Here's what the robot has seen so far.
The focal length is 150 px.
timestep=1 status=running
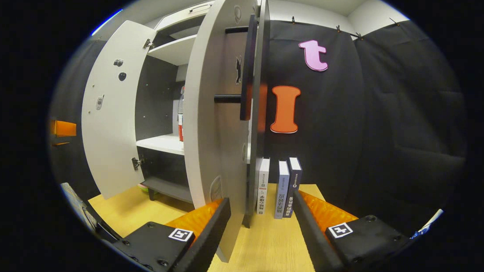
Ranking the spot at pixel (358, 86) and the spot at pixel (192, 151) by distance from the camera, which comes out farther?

The spot at pixel (358, 86)

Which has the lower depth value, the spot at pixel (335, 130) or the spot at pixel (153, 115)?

The spot at pixel (153, 115)

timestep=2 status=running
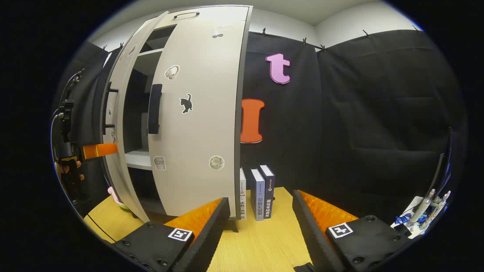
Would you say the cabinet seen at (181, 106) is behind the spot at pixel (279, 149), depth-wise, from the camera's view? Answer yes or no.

No

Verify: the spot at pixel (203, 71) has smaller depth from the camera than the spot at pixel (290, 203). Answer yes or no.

Yes

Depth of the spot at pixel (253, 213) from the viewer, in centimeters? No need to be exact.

About 62 centimetres

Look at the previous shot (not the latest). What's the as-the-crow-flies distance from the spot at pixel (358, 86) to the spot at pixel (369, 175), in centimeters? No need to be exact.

About 71 centimetres

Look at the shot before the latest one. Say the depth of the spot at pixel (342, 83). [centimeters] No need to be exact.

About 70 centimetres

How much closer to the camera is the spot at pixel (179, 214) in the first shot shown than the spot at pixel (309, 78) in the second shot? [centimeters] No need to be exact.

46 centimetres

